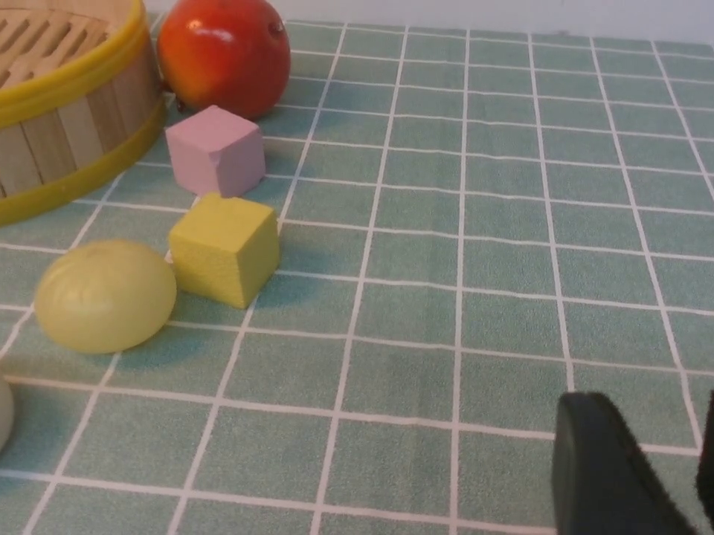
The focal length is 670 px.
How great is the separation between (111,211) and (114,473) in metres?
0.161

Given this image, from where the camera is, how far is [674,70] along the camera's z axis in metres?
0.487

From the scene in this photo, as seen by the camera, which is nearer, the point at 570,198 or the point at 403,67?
the point at 570,198

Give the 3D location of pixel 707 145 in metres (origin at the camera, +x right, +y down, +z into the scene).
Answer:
(0.219, -0.077, 0.415)

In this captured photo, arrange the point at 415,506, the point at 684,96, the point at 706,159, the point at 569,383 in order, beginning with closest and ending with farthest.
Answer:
the point at 415,506, the point at 569,383, the point at 706,159, the point at 684,96

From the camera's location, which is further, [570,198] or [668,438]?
[570,198]

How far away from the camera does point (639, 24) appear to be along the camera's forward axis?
1.706ft

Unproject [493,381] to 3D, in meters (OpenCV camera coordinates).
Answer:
(0.058, 0.048, 0.281)

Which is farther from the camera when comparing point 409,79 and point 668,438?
point 409,79

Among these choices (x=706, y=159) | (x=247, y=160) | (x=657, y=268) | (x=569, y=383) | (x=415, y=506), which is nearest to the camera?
(x=415, y=506)

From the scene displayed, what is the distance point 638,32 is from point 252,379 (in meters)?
0.425

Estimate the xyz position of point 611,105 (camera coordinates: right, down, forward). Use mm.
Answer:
(171, -109, 450)

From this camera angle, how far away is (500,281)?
325 mm

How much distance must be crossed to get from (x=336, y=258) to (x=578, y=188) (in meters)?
0.150

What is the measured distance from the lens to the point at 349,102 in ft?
1.478

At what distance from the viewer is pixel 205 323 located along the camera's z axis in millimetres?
305

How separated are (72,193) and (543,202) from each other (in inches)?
10.02

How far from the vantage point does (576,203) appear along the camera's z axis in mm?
371

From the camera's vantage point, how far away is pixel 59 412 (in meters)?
0.271

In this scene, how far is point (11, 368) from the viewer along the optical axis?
0.287m

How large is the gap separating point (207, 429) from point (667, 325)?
20.8cm

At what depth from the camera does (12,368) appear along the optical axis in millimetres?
287

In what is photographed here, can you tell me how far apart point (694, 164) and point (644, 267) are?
10.7cm
